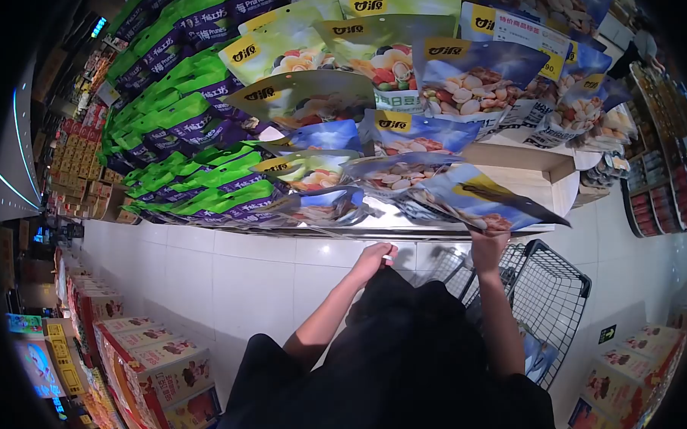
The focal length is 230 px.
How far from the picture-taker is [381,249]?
0.516m

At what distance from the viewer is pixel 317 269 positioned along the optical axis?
1.472 m

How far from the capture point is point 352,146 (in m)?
0.466

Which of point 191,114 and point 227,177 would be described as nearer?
point 191,114

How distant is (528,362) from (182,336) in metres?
2.360

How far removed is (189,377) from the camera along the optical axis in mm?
1101

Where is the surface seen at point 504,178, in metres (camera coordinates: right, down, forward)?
(0.449, -0.105, 0.534)

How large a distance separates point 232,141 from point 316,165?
25.2 cm

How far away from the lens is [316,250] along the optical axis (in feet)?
4.844

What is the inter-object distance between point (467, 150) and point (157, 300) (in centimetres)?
265.6

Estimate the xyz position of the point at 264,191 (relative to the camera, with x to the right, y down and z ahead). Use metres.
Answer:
(-0.166, -0.048, 0.469)

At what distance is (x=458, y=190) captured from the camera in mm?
217

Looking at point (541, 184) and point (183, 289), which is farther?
point (183, 289)

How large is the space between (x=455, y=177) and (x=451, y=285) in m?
1.235

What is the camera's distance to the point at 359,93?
0.336m

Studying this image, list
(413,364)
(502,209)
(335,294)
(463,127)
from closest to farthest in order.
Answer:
(502,209) → (413,364) → (463,127) → (335,294)

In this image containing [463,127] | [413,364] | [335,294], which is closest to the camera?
[413,364]

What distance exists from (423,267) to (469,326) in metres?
0.981

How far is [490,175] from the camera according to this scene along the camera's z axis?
20.94 inches

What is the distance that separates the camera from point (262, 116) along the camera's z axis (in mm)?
361

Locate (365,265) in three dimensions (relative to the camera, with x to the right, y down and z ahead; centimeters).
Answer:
(4.5, 10.6, 48.3)

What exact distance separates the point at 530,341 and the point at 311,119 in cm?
88.3

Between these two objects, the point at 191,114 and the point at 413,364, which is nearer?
the point at 413,364
